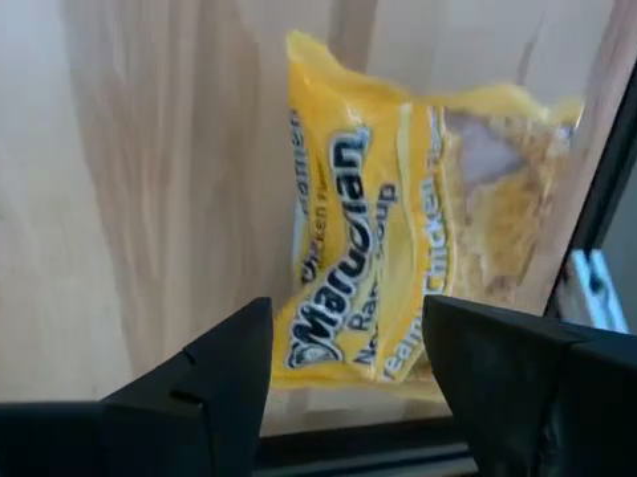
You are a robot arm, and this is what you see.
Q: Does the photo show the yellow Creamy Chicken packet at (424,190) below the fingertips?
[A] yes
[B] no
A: B
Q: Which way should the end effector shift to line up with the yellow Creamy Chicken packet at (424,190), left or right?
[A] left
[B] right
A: B
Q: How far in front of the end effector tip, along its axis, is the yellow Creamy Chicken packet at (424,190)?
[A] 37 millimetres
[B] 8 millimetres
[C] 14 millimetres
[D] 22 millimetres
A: A
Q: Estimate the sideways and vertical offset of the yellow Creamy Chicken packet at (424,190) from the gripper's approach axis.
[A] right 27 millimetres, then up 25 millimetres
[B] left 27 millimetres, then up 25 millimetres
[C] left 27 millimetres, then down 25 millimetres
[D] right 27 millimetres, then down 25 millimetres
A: A
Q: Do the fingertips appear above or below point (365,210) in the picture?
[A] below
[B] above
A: A
